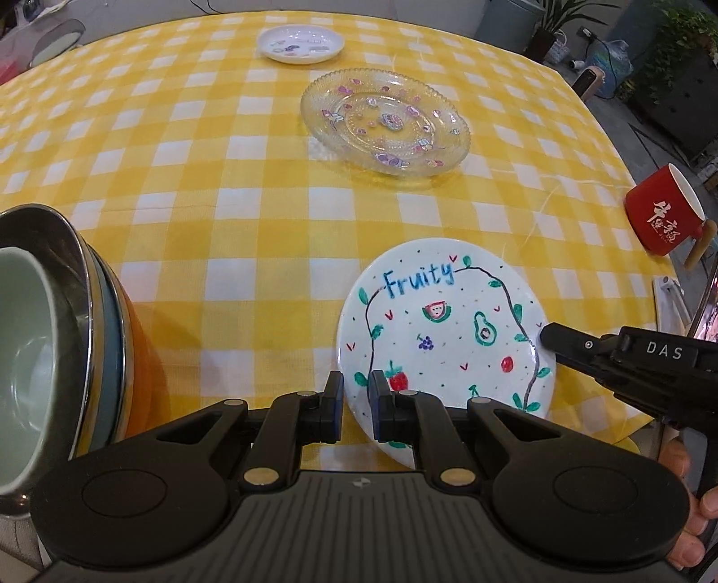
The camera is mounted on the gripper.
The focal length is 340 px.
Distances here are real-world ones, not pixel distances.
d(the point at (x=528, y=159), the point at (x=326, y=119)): 20.7 centimeters
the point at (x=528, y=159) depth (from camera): 29.4 centimeters
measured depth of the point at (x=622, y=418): 20.9 centimeters
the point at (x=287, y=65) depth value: 28.0 centimeters
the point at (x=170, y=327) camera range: 17.3 centimeters
